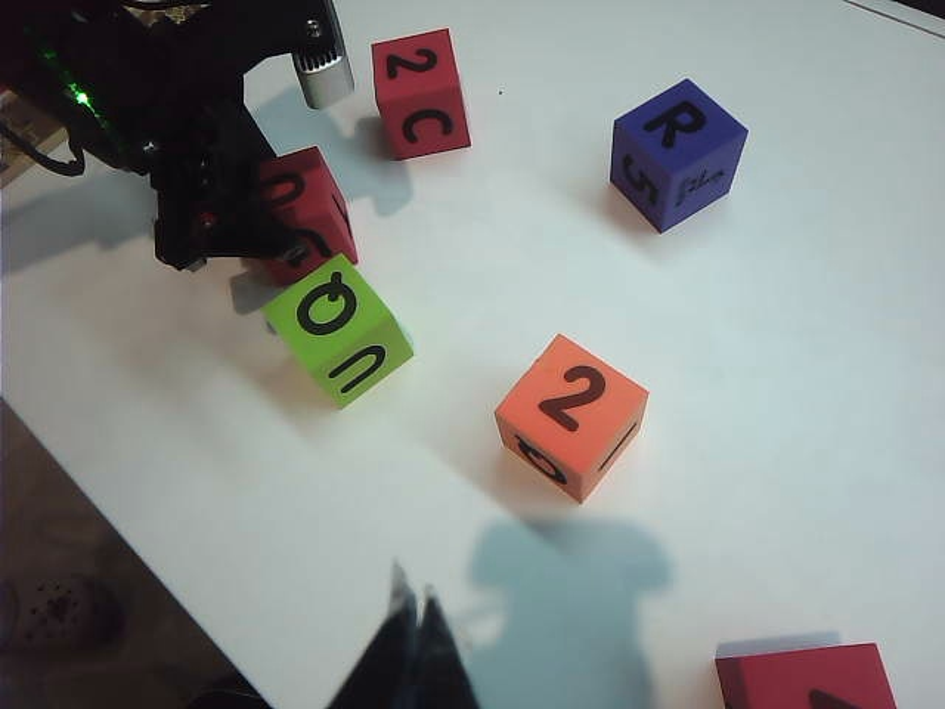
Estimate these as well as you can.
Q1. Which is the closer of the lime-green block at (332, 321) and the red cube at (418, 92) to the gripper's fingertips?
A1. the lime-green block

Q2. I need the orange block at (569, 417) at the lime-green block at (332, 321). Do I move it left or right in the picture?
A2. left

Q3. Tell me whether the red cube at (418, 92) needs to go down or up in the image to reach the orange block at (569, 417).
A3. down

